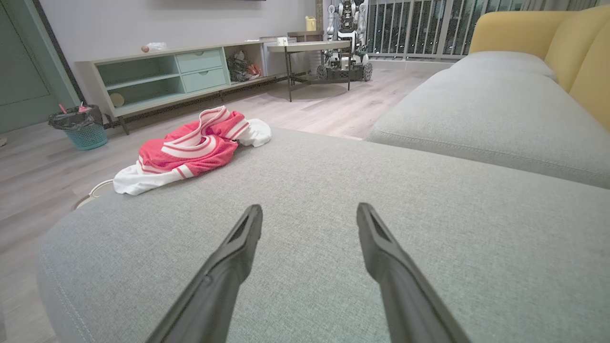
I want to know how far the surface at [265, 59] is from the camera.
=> about 249.7 cm
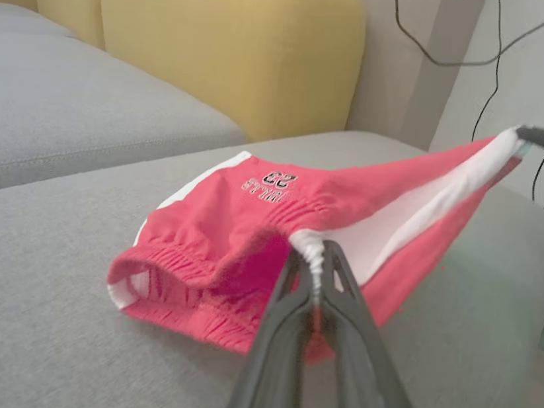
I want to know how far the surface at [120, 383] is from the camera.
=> about 19.2 cm
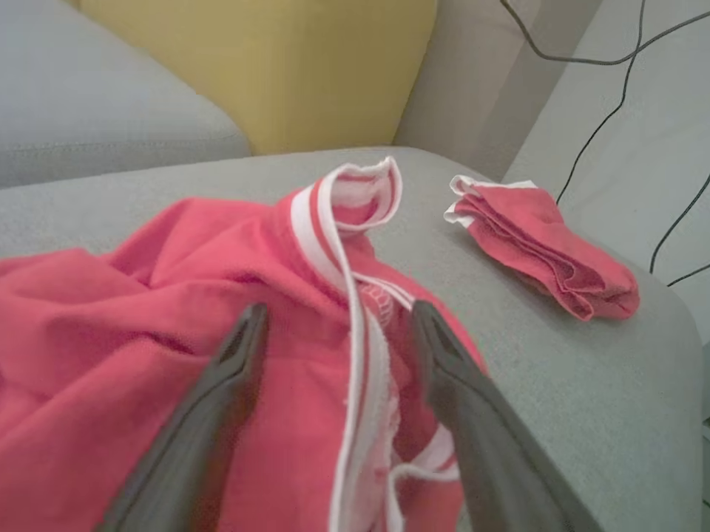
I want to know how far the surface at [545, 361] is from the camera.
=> about 25.4 cm
